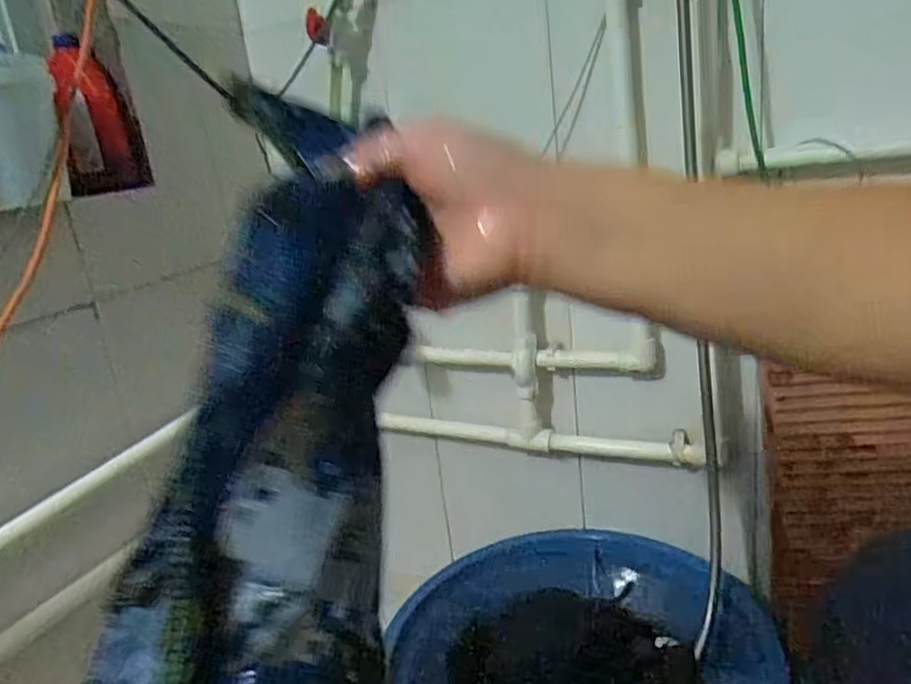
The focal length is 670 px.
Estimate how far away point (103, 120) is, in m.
0.827
